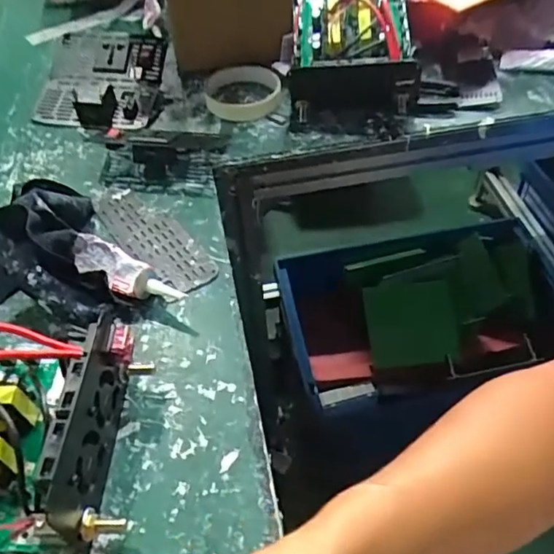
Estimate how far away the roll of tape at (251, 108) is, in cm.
61.6
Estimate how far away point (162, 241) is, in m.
0.487
